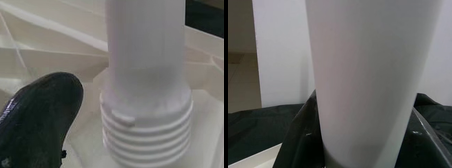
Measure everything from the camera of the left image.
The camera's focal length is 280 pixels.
Distance of pixel x=69, y=124 from the lens? about 0.097 meters
Estimate how far from the lens pixel x=6, y=115 is. about 0.071 meters
From this vantage point, how far off is pixel x=78, y=107? about 0.102 meters
What's the range from the camera to pixel x=50, y=133? about 0.077 meters
I need to know: is pixel x=9, y=111 over 0.1 meters from the camera? no
What's the distance from my viewpoint to pixel x=45, y=166? about 0.074 meters
Camera-to-pixel x=15, y=106 range? about 0.073 meters
